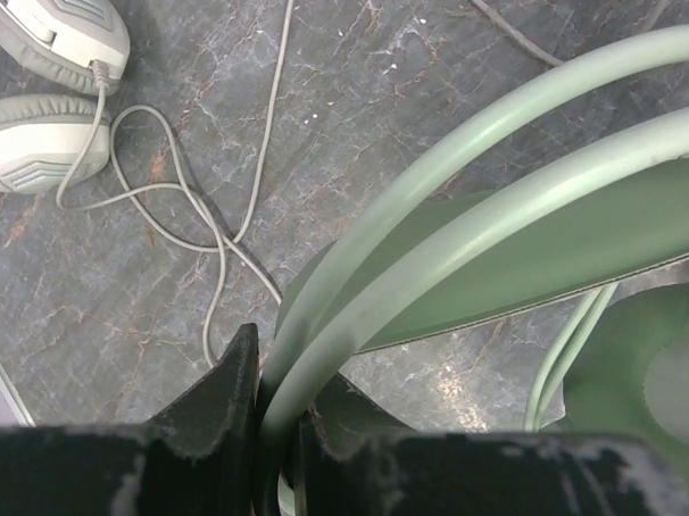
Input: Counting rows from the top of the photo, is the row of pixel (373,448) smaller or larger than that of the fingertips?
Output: Larger.
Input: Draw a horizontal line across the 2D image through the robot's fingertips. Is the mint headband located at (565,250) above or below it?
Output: Above.
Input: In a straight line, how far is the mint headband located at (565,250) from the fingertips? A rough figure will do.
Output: 8 centimeters.
